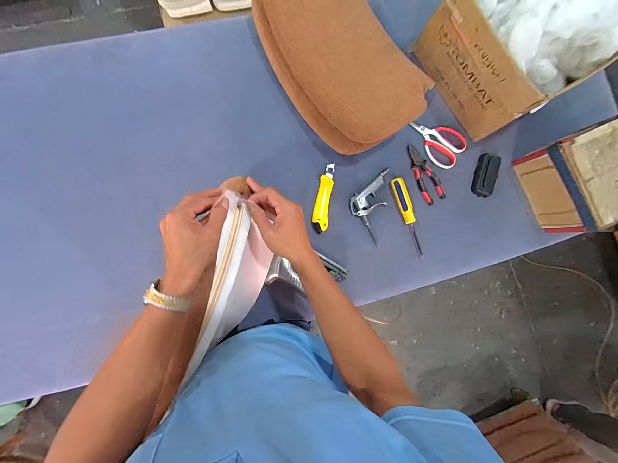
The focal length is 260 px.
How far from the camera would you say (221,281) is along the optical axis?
0.429 metres

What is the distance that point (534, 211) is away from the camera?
27.31 inches

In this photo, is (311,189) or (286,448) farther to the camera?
(311,189)

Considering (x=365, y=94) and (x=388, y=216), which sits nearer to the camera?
(x=365, y=94)

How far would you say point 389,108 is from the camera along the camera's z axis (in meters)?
0.527

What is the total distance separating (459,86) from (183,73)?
2.137 feet

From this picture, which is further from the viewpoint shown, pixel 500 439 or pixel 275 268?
pixel 500 439

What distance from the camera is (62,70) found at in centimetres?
58.9

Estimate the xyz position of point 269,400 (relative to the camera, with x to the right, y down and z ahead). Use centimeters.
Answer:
(-4.3, 18.2, 28.3)

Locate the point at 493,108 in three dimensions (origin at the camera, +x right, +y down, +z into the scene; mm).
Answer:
(402, -268, 573)

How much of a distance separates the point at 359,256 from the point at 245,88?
0.491 m

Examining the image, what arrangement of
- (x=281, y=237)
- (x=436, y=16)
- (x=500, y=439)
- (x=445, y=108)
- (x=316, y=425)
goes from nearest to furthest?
(x=316, y=425) → (x=281, y=237) → (x=436, y=16) → (x=445, y=108) → (x=500, y=439)

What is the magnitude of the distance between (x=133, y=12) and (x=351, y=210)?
5.326 ft

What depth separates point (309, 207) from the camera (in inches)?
24.80

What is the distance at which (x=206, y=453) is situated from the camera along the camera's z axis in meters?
0.220

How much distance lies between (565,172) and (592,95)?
33.9cm

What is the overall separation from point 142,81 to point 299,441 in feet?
2.491

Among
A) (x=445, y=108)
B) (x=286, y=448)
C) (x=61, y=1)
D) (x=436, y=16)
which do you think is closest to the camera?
(x=286, y=448)

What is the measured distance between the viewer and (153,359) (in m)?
0.312

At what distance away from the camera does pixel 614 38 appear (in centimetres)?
47.8

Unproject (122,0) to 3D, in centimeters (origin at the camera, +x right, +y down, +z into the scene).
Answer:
(-95.5, -118.6, 134.7)

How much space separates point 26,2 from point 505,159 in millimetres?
2213

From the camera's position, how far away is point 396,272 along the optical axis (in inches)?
25.99
